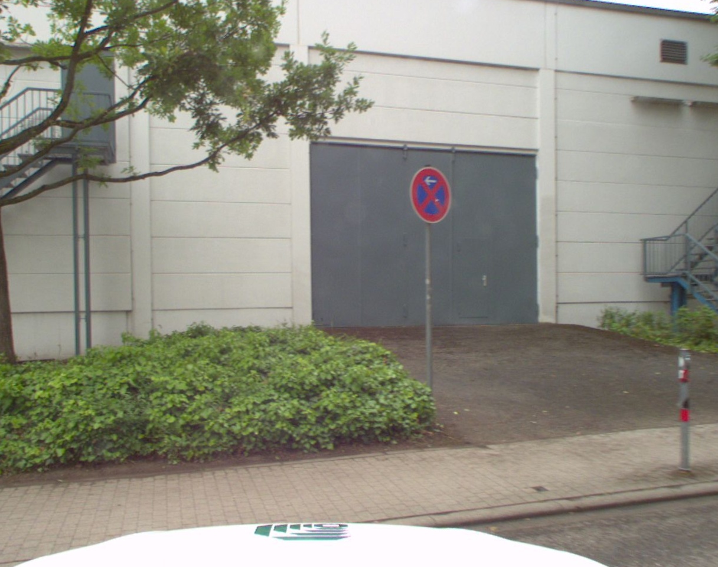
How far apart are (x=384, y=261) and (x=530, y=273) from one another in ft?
12.7

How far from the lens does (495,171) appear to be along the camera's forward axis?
1451 centimetres

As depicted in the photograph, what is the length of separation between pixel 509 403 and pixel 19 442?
5423 millimetres

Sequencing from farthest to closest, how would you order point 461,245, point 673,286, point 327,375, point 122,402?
1. point 673,286
2. point 461,245
3. point 327,375
4. point 122,402

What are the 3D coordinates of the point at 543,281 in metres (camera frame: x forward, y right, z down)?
(14.80, 4.46, -0.03)

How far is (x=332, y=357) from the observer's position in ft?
21.2

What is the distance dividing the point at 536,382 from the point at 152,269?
7753 mm

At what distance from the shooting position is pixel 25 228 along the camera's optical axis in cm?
1060

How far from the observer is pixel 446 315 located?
14.0 meters

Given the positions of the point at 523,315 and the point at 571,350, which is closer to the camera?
the point at 571,350

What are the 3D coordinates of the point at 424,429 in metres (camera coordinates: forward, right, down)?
(6.11, 0.67, 1.52)

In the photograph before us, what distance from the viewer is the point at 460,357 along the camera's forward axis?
9.76 metres

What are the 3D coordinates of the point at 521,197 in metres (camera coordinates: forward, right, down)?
(14.72, 3.88, -2.07)

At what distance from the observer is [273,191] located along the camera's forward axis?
41.1 feet

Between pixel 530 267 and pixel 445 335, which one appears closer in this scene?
pixel 445 335

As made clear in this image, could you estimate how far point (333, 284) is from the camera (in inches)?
511

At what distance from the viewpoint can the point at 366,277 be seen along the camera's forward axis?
1330cm

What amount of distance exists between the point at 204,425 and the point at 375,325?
8417 millimetres

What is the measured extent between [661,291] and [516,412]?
11.0 m

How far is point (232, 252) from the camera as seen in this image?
480 inches

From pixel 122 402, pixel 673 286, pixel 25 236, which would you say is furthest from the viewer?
pixel 673 286

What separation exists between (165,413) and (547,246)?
38.6ft

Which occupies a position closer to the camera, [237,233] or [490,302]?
[237,233]
